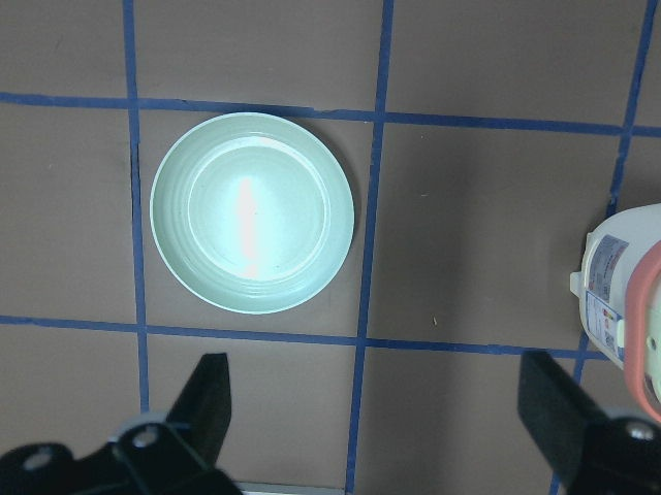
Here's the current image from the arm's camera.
how far away is point column 316, row 216 from point column 515, row 421
I need it in centimeters. Use a full sentence. A straight line from point column 515, row 421 to point column 316, row 216 would be 32 cm long.
Could you estimate how far point column 515, row 421 is from the camera? I need it in centimeters. Use a full sentence. The distance from the camera to point column 515, row 421 is 53 cm.
Can you tell how far point column 271, row 388 is from the camera? I need it in centimeters. Use a full sentence. From the viewpoint of this photo, point column 271, row 388 is 53 cm away.
I'd like the distance from the camera to point column 593, row 394. I need it in centimeters. Use a full sentence. Point column 593, row 394 has a depth from the camera of 52 cm.
Next, the distance between point column 271, row 388 and point column 551, row 172. I need it in centimeters. Use a full sentence. Measured point to point, point column 271, row 388 and point column 551, row 172 are 37 cm apart.
Please report the distance between the lens and point column 225, row 336. I need it in centimeters. Use a full sentence. Along the camera's viewing axis, point column 225, row 336 is 52 cm out.
Estimate depth: point column 551, row 172. I need it in centimeters. Use a full sentence. Point column 551, row 172 is at a depth of 48 cm.
Let me check the distance from point column 593, row 394 to point column 225, row 336. I need it in centimeters. Use a full sentence. A string stretched from point column 593, row 394 to point column 225, row 336 would measure 41 cm.
